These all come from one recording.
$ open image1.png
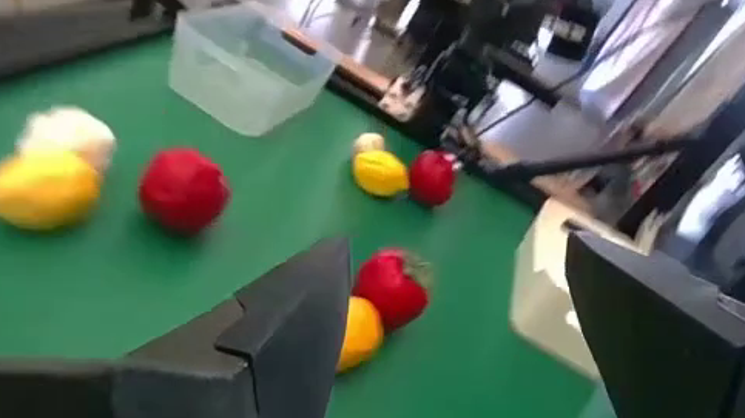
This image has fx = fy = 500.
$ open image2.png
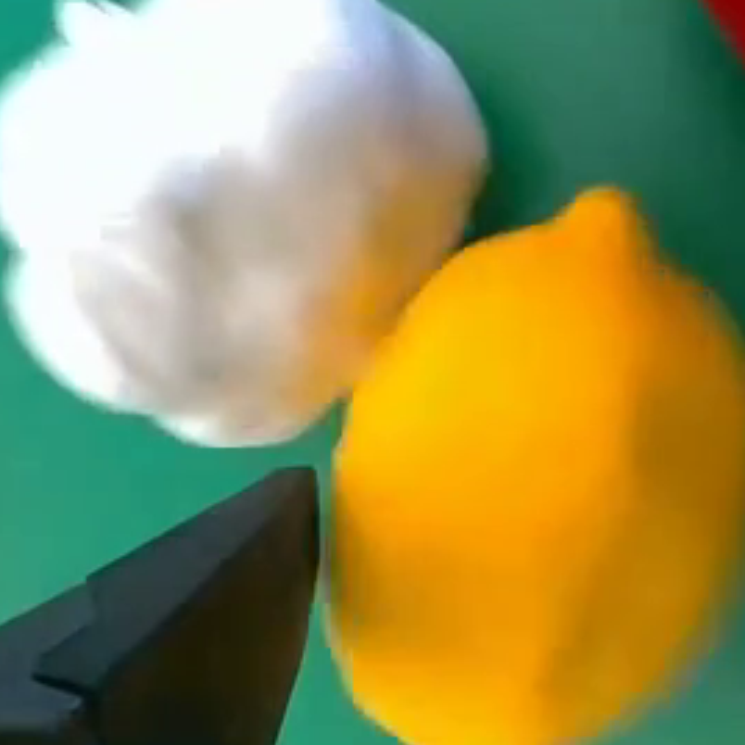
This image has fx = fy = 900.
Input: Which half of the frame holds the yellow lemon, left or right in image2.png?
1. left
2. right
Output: 2
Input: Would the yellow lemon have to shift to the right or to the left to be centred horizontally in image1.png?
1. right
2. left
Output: 1
